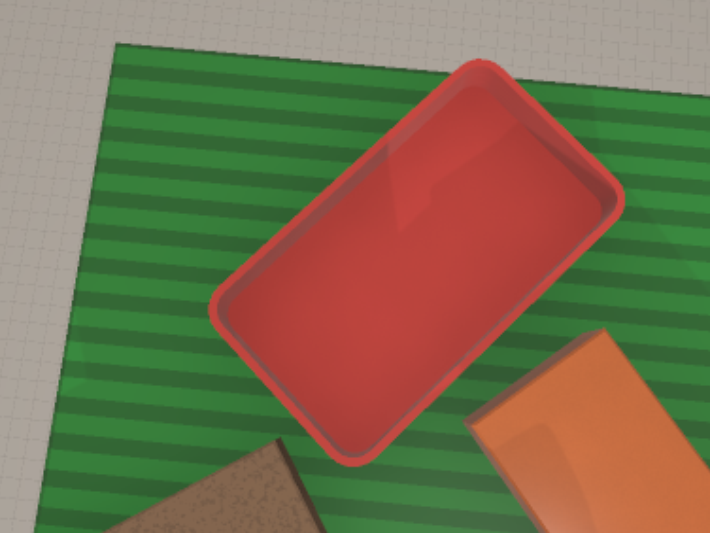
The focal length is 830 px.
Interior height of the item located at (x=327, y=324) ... 19 millimeters
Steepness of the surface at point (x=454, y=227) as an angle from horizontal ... 0 deg
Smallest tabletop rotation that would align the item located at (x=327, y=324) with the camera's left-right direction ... 43 deg
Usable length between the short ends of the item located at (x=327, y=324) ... 118 millimeters
